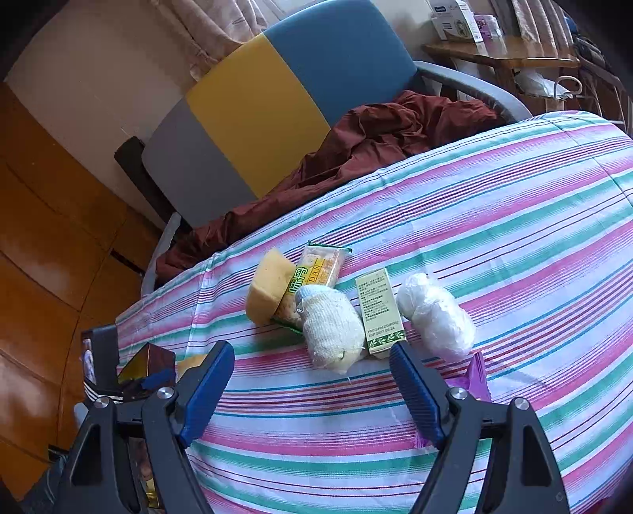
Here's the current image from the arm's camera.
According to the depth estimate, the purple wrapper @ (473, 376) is 13 centimeters from the camera.
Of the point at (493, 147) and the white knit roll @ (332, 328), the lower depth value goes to the white knit roll @ (332, 328).
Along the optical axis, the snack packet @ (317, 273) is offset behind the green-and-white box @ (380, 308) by 7 centimeters.
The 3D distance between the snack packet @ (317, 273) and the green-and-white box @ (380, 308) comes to 9 centimeters.
